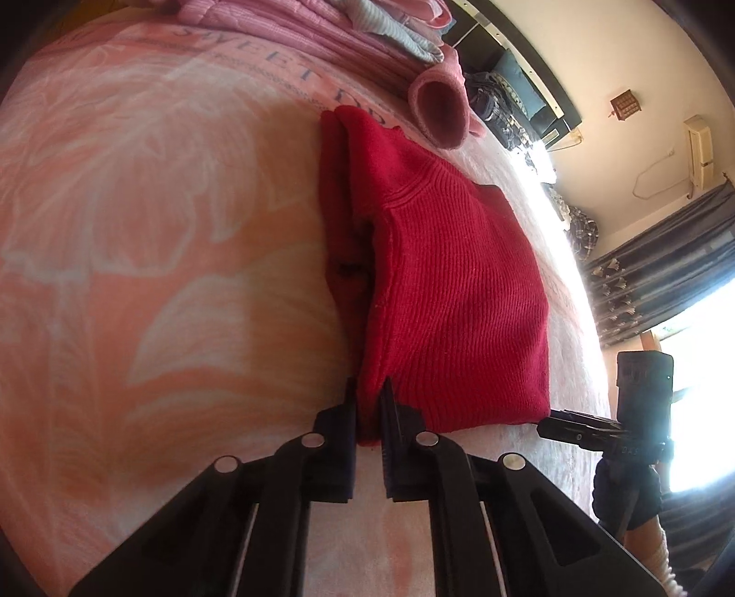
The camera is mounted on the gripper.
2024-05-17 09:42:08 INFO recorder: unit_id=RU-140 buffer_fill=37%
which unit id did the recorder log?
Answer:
RU-140
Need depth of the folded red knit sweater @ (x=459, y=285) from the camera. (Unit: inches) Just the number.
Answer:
6.3
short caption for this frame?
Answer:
Grippers handling a knit garment
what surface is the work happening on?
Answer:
a bed with a pink and white leaf-patterned cover
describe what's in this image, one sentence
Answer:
A black gripper pinches the edge of a folded red ribbed knit garment on a bed, while a second gripper holds its right corner and more pink clothing lies behind.
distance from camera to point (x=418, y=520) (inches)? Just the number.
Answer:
4.8
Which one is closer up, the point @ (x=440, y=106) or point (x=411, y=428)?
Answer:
point (x=411, y=428)
